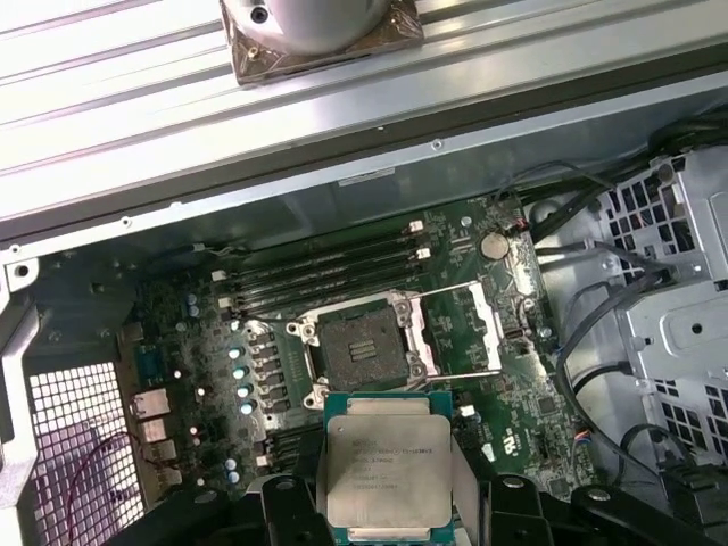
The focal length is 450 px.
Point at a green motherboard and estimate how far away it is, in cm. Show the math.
Position in the image: (425, 300)
Endpoints: (167, 421), (556, 340)
Apparent size = √((556 - 167)² + (421 - 340)²) = 397 px
Physical size ≈ 28.6 cm
Distance = focal length · physical size / apparent size = 450 · 28.6 / 397 = 32.4 cm
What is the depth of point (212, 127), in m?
0.375
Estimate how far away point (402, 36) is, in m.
0.365
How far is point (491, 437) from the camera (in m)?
0.327
